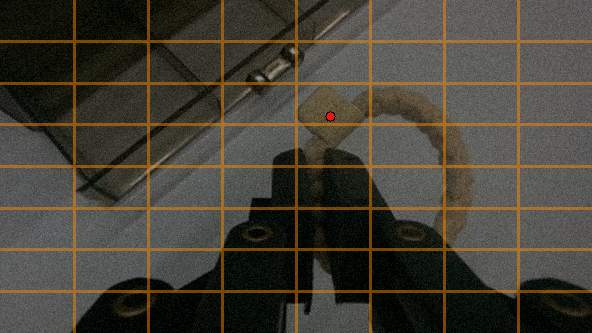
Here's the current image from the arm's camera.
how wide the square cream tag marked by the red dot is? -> 15 millimetres
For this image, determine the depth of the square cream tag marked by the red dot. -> 98 millimetres
